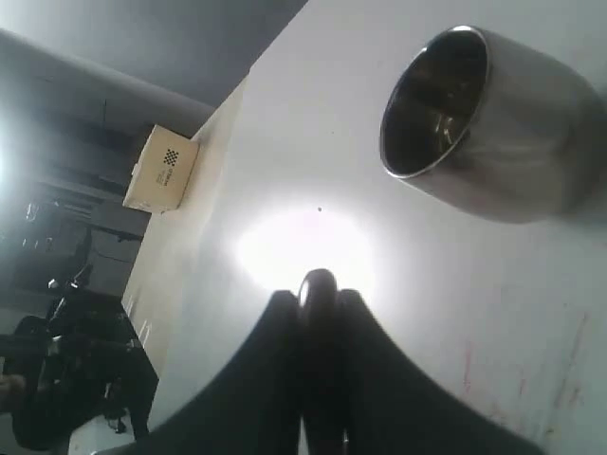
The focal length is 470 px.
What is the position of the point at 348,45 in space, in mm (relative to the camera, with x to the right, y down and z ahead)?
(55, -192, 562)

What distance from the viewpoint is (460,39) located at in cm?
20.4

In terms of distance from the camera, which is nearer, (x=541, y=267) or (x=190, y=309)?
(x=541, y=267)

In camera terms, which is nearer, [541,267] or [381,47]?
[541,267]

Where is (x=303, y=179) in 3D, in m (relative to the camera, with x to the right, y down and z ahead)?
(0.002, -0.031, 0.537)

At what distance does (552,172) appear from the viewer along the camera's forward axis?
0.19 meters

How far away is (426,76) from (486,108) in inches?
2.19

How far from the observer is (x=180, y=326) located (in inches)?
33.43

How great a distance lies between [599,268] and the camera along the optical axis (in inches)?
7.61

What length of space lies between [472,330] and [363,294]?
0.11m

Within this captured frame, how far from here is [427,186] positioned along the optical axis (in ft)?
0.64

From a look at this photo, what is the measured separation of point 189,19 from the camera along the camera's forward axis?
1405mm

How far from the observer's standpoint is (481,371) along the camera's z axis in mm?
228

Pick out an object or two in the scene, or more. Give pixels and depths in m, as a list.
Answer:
- small box (163, 172): 1.484 m
- cup (493, 124): 0.177 m

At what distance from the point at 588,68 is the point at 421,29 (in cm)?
19.7

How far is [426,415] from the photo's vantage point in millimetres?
68

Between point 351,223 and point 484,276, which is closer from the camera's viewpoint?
point 484,276

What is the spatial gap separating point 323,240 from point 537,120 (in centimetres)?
26.7
